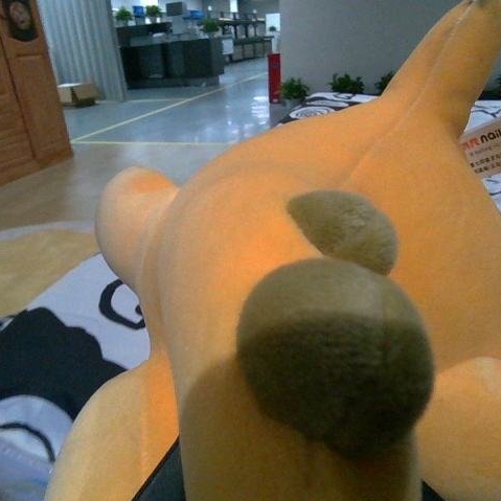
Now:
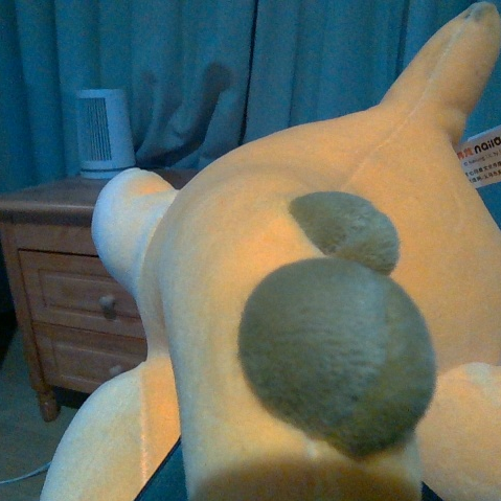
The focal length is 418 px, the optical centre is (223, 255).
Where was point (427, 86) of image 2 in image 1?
moved
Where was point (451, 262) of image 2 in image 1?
moved
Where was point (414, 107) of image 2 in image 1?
moved
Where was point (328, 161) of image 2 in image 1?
moved
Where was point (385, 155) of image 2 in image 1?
moved
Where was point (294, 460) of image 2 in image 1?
moved
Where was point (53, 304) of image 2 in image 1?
hidden
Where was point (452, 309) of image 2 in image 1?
moved
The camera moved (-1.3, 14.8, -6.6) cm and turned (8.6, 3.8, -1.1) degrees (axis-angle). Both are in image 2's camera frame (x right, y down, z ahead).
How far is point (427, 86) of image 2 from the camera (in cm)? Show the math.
Match in image 1: it moved, so can't triangulate
Estimated depth ≈ 14.5 cm
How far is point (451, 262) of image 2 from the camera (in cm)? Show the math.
Match in image 1: it moved, so can't triangulate
Estimated depth ≈ 11.9 cm
